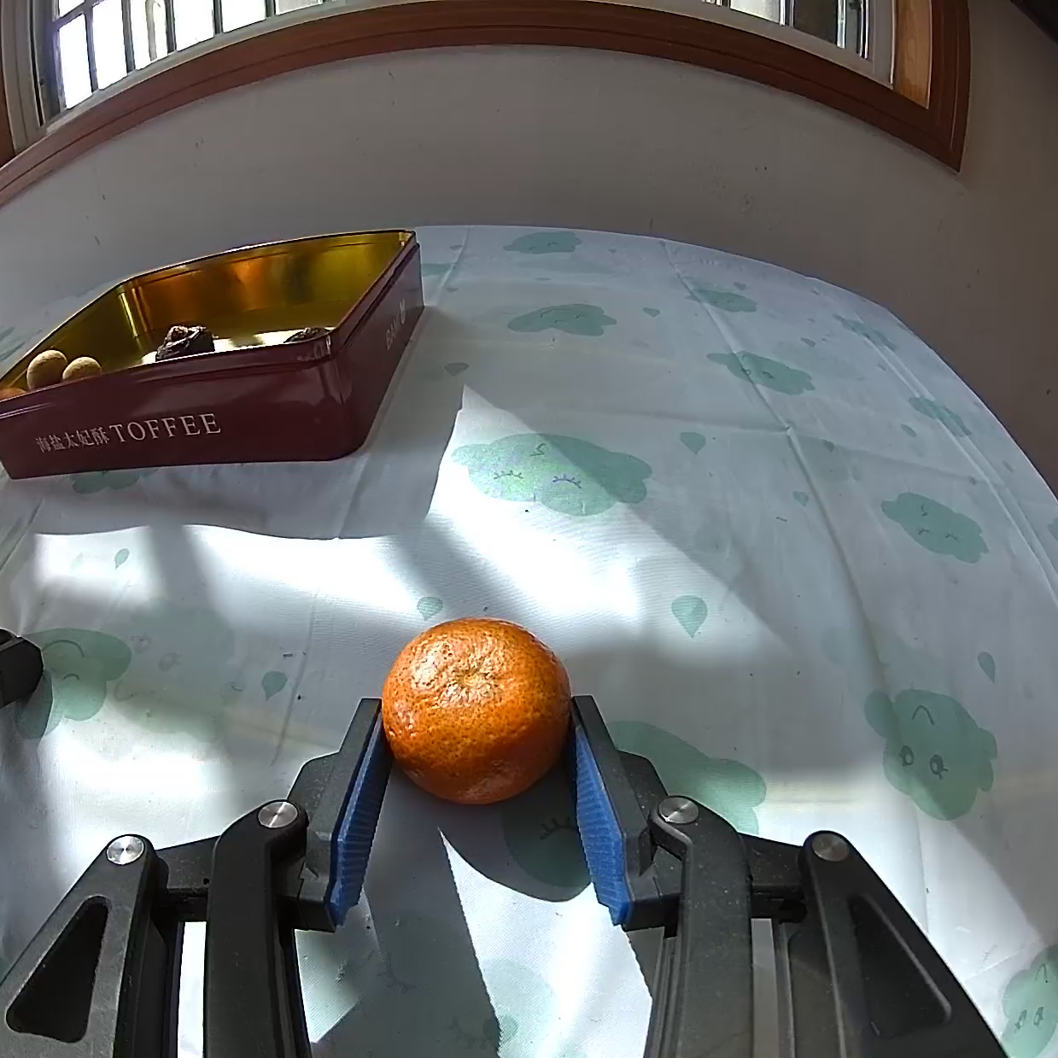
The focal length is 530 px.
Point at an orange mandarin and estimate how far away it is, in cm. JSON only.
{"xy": [476, 711], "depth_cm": 9.9}
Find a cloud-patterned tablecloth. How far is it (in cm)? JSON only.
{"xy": [778, 513], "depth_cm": 17.5}
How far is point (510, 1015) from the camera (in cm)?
8.3
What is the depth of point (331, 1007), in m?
0.083
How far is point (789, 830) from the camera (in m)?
0.104
